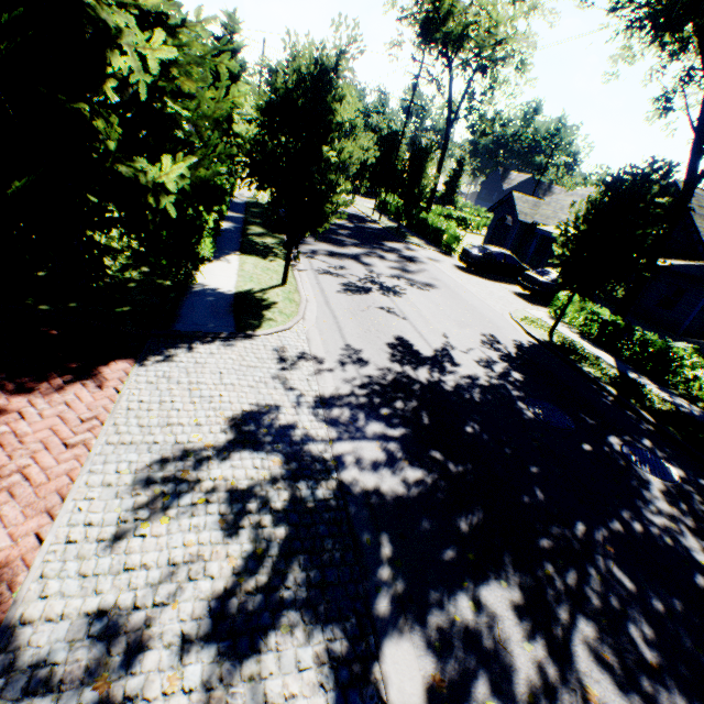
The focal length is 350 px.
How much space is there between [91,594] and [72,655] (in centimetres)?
47

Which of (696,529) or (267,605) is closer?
(267,605)

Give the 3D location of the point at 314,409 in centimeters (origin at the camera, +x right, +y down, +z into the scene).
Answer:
(-69, 106, 645)

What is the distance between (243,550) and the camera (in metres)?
3.94

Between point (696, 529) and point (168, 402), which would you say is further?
point (696, 529)

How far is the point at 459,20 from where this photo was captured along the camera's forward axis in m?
25.3

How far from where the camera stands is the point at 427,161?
2508 cm

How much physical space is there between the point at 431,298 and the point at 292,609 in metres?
12.7

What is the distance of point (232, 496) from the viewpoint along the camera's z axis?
4480 mm

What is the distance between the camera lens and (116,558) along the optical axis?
3607 millimetres

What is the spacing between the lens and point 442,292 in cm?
1600

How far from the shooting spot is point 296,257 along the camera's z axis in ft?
33.8

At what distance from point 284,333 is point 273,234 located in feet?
33.4

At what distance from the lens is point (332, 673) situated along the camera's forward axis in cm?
321

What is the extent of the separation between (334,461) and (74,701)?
3.49 meters

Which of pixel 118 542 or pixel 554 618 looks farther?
pixel 554 618

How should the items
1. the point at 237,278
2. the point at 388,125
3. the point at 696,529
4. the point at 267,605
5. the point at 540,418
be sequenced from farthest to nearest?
the point at 388,125 > the point at 237,278 > the point at 540,418 > the point at 696,529 > the point at 267,605

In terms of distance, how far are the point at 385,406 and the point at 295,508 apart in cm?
305

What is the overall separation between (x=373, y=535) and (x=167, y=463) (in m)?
2.88

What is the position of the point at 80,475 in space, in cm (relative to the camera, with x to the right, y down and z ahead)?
(-331, 151, 429)

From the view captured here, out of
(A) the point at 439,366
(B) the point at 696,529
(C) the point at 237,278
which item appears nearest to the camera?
(B) the point at 696,529

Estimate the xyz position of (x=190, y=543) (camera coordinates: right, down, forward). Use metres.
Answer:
(-1.77, 2.11, 3.88)

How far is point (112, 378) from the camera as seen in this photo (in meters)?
5.86
